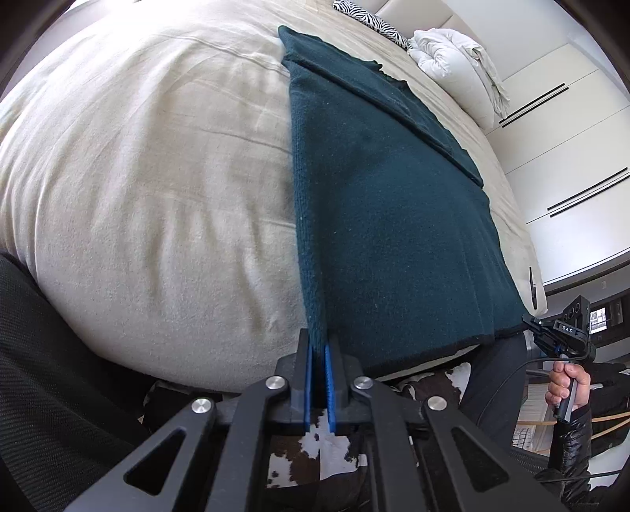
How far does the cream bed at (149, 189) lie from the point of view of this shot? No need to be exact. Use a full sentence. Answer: The cream bed at (149, 189) lies at roughly 0.10 metres from the camera.
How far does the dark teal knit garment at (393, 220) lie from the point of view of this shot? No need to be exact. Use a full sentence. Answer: The dark teal knit garment at (393, 220) lies at roughly 0.20 metres from the camera.
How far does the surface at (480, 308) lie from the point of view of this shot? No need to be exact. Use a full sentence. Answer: The surface at (480, 308) lies at roughly 0.25 metres from the camera.
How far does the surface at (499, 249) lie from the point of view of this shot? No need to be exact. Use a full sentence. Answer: The surface at (499, 249) lies at roughly 0.37 metres from the camera.
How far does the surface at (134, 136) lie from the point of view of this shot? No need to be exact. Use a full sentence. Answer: The surface at (134, 136) lies at roughly 0.10 metres from the camera.
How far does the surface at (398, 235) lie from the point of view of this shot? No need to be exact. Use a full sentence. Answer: The surface at (398, 235) lies at roughly 0.20 metres from the camera.
